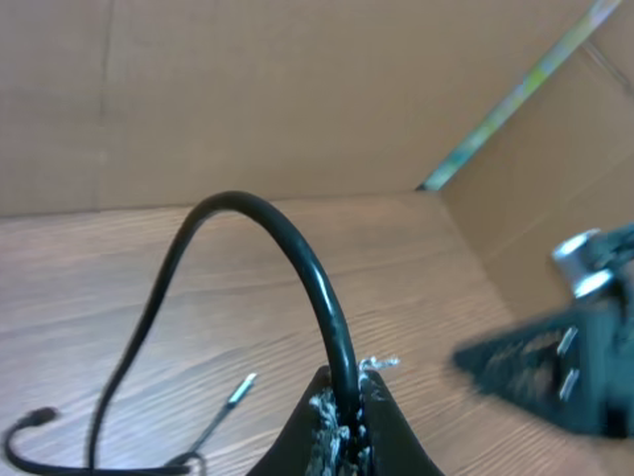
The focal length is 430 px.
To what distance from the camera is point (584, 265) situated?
0.270 metres

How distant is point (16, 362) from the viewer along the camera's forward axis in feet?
1.693

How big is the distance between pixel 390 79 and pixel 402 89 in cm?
3.9

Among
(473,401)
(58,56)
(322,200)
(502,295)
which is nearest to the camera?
(58,56)

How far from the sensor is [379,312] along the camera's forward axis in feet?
2.518

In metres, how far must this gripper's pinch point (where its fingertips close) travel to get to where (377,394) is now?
0.019

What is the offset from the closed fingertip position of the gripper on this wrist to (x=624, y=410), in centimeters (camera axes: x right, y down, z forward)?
(15.2, 5.6, 11.2)

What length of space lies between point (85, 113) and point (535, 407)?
543mm

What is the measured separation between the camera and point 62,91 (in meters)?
0.489

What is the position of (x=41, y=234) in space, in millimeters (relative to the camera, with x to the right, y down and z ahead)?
(-369, -4, 610)

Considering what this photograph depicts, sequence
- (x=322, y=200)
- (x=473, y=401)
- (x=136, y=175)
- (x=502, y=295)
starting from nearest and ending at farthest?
(x=136, y=175)
(x=473, y=401)
(x=322, y=200)
(x=502, y=295)

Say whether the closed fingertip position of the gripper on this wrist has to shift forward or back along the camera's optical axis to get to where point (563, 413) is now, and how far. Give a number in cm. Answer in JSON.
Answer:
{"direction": "forward", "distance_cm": 11.3}

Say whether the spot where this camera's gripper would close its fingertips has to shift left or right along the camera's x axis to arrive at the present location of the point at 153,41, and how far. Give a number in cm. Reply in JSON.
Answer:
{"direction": "left", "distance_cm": 18.2}

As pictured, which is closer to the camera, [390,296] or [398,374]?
[398,374]

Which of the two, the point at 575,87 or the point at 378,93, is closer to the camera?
the point at 378,93

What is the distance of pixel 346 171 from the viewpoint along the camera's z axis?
2.760ft

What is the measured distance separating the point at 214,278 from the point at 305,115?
0.286m

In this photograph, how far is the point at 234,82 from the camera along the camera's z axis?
561 mm

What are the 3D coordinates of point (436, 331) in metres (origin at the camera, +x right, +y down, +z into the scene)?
(0.228, 0.177, 0.798)

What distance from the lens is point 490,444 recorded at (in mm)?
702

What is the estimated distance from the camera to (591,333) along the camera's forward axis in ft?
0.692

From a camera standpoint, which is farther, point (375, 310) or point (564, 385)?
point (375, 310)

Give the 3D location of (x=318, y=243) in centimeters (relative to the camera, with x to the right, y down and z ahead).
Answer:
(0.6, 1.1, 80.3)

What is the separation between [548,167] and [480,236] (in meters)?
0.221

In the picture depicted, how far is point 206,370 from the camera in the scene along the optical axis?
0.592 metres

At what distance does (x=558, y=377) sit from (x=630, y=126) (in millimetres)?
676

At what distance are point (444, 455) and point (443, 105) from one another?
60.1 cm
